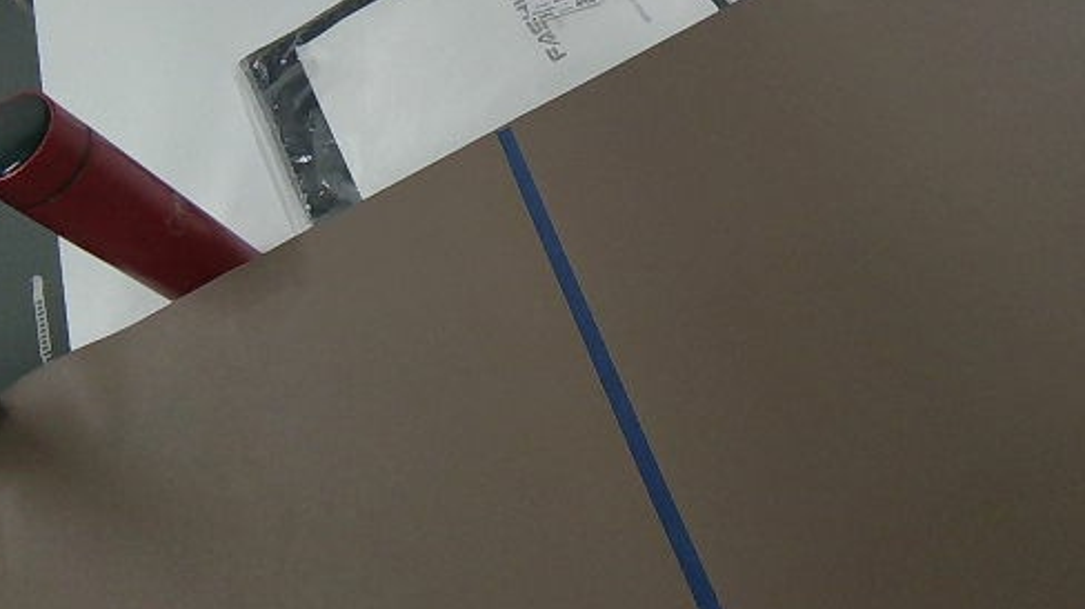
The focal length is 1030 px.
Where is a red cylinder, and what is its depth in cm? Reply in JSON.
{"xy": [30, 152], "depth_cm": 57.2}
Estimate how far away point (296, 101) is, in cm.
85.8
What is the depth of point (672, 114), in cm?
62.2
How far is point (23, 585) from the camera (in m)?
0.590
